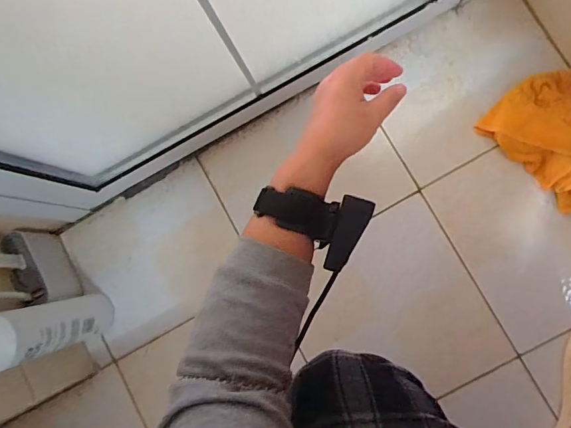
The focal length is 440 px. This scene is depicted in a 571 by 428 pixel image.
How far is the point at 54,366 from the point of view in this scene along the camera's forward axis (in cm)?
72.7

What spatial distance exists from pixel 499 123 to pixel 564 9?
0.180 meters

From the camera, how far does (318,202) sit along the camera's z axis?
1.256 feet

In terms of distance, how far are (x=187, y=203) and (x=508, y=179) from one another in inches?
20.63

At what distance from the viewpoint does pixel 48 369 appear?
72.2 cm

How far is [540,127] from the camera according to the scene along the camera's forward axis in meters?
0.636

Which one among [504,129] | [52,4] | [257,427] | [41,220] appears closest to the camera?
[257,427]

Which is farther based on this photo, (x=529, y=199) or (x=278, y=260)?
(x=529, y=199)

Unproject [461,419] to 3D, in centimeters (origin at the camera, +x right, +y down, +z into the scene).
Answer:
(27.3, 31.7, 67.3)

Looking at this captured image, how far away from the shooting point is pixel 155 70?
82.4 cm

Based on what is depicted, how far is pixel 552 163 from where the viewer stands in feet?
2.111

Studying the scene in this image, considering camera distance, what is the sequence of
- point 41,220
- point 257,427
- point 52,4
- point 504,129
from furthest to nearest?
1. point 41,220
2. point 504,129
3. point 52,4
4. point 257,427

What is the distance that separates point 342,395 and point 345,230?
5.76 inches

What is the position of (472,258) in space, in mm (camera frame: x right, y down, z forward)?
(297, 71, 691)

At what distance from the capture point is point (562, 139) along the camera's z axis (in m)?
0.627

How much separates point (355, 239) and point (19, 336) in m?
0.512

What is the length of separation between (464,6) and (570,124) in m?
0.254

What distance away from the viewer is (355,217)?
1.281 feet

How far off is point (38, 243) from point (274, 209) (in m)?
0.592

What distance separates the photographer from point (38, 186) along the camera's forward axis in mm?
762

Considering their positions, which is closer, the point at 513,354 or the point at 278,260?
the point at 278,260

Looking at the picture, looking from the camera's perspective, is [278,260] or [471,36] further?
[471,36]

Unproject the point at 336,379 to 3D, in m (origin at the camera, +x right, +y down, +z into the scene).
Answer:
(0.047, 0.151, 0.402)
